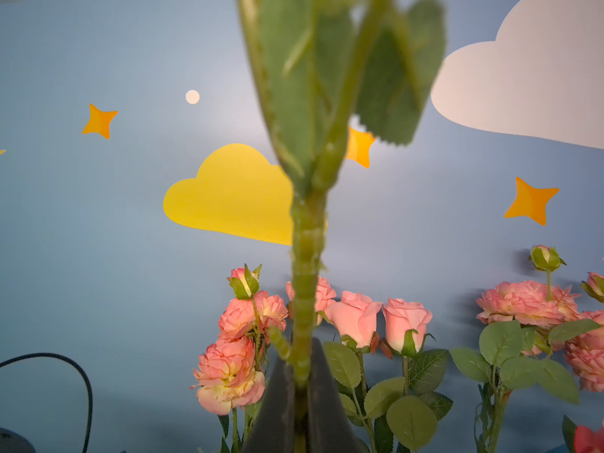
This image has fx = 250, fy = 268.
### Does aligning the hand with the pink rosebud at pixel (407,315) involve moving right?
yes

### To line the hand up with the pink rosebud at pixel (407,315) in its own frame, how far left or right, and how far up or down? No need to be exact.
It's 13 cm to the right and 14 cm down in the gripper's frame.

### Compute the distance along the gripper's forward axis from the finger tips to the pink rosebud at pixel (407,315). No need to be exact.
About 15 cm along the axis.

